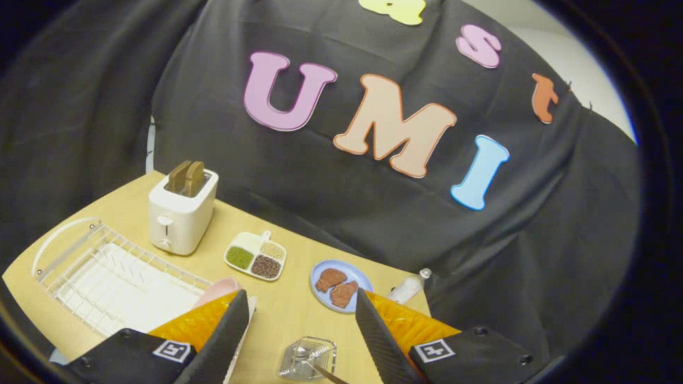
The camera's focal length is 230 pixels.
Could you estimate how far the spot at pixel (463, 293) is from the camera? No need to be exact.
92cm
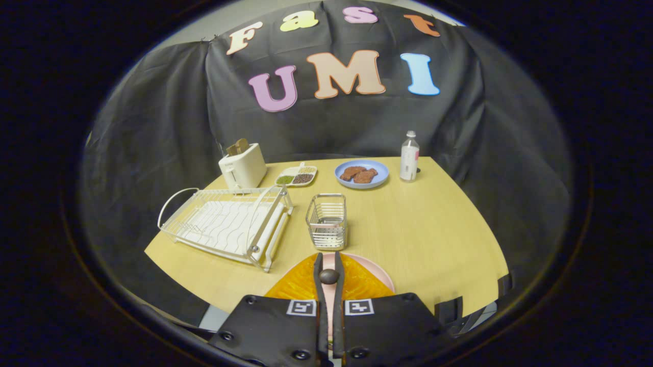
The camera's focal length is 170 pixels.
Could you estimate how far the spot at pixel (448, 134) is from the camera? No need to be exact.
68cm
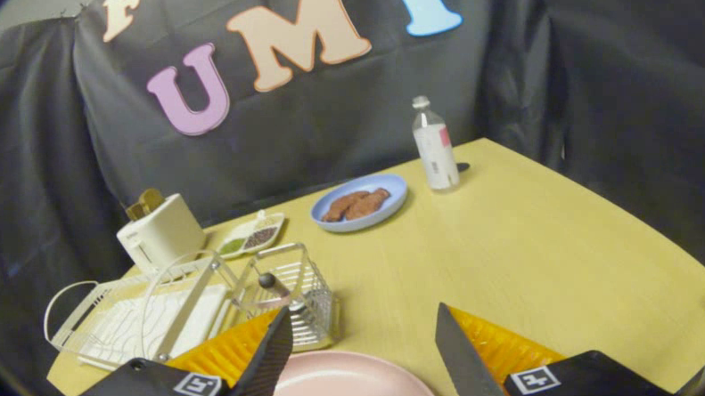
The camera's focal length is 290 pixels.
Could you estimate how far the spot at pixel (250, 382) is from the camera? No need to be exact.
8cm
